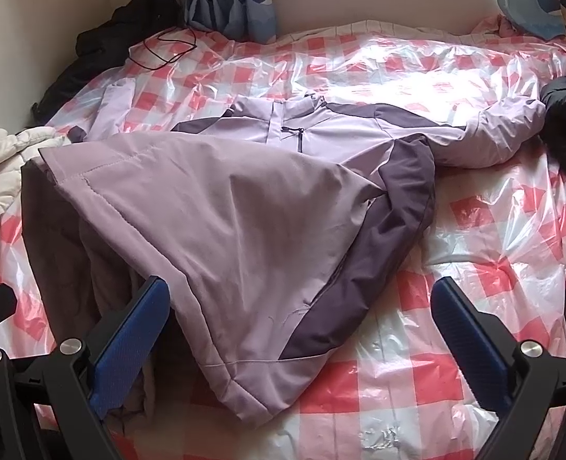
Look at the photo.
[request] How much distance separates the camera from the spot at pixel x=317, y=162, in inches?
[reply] I'd estimate 14.1 inches.
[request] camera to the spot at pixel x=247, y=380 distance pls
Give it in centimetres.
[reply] Approximately 25.2 centimetres.
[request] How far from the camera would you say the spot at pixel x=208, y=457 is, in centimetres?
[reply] Roughly 26.6 centimetres from the viewpoint.
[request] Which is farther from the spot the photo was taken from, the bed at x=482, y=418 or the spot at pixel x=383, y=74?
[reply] The spot at pixel x=383, y=74 is deeper.
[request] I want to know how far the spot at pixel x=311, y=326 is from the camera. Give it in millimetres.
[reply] 297 millimetres.
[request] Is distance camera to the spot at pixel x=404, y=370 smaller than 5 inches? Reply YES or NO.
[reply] NO
